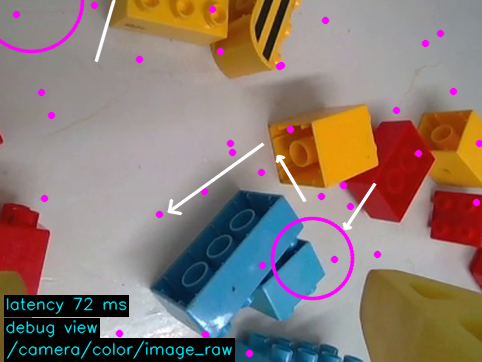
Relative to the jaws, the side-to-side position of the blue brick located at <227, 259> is 14 mm right.
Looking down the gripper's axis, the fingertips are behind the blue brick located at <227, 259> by 73 mm.
